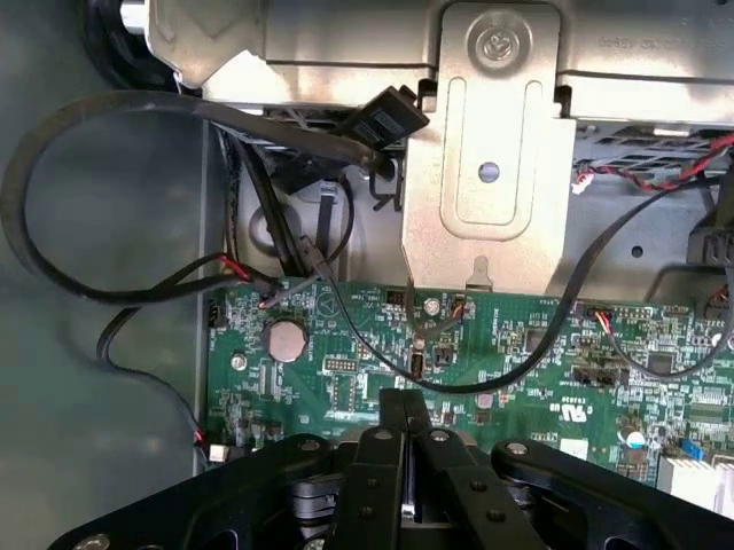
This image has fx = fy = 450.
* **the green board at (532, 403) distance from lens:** 8.7 in
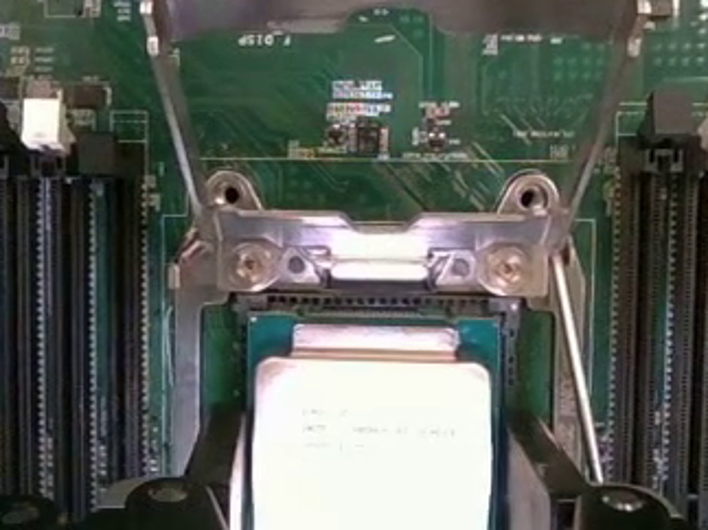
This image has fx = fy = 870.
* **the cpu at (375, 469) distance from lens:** 5.7 in
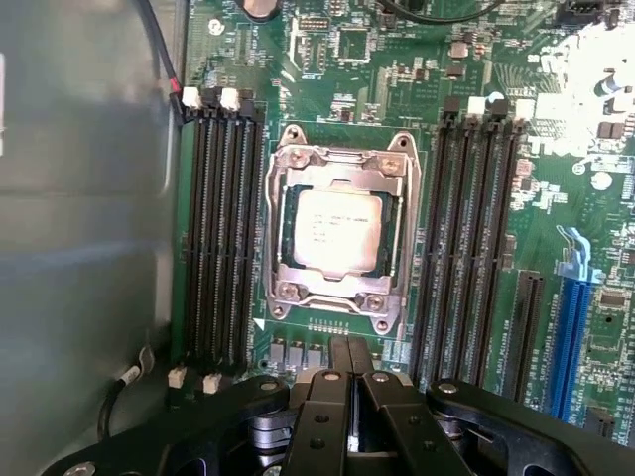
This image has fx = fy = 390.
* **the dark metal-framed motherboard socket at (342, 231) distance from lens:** 7.8 in
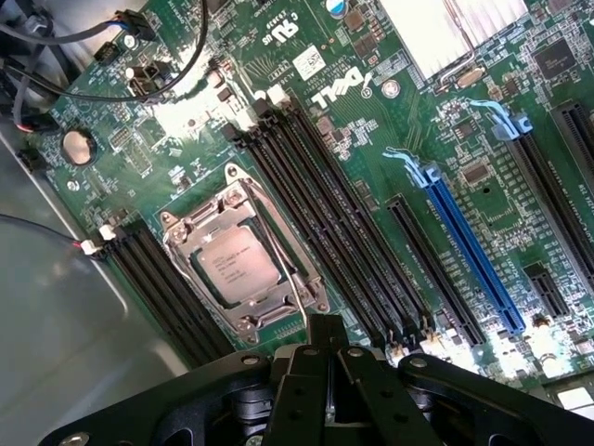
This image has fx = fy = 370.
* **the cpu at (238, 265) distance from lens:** 8.5 in
